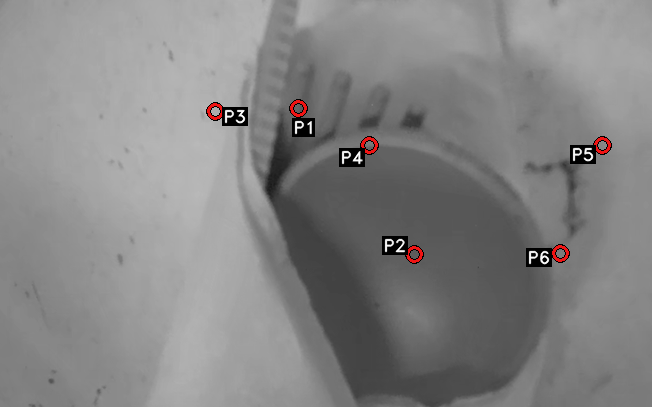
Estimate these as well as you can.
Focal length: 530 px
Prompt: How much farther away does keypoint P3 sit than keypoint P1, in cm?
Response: 3.2 cm

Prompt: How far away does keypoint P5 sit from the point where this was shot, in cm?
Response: 7.1 cm

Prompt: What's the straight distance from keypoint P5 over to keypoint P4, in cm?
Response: 3.2 cm

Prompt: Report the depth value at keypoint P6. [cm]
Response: 7.4 cm

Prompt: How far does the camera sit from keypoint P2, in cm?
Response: 7.5 cm

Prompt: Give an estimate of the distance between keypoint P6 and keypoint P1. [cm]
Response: 4.2 cm

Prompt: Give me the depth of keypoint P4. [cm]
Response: 6.9 cm

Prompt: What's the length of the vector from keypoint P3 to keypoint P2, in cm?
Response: 5.2 cm

